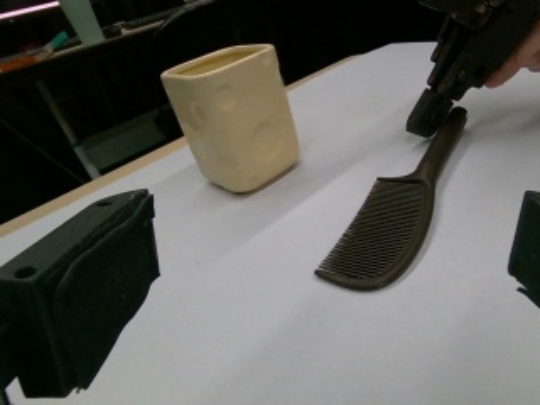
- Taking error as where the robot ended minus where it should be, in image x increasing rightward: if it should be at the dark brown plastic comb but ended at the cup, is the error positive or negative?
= negative
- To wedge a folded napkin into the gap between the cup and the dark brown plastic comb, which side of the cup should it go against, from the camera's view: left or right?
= right
